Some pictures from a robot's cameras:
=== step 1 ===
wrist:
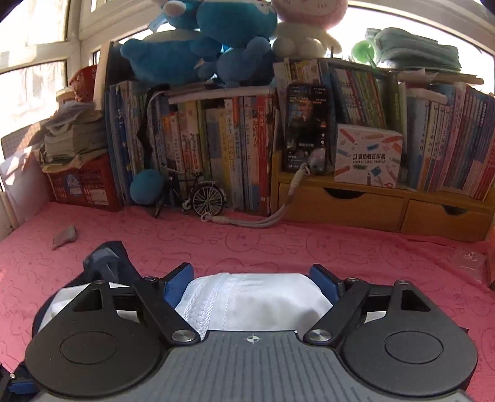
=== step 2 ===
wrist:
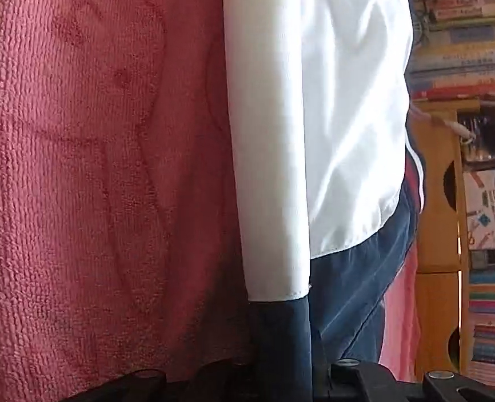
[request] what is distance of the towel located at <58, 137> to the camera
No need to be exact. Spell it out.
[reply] Nine centimetres
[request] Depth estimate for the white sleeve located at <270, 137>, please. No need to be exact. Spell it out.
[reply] Nine centimetres
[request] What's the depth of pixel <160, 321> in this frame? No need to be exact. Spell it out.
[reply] Eleven centimetres
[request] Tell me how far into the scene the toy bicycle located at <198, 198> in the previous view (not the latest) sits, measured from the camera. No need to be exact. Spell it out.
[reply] Forty-five centimetres
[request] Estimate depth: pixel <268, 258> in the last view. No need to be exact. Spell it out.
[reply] Nine centimetres
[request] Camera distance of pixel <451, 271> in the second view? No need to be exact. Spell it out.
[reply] Fifty-five centimetres
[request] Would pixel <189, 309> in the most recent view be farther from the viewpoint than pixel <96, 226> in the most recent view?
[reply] Yes
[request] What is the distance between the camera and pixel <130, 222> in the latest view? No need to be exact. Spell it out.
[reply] Eleven centimetres
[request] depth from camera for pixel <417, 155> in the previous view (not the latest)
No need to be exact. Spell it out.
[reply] Thirty-two centimetres
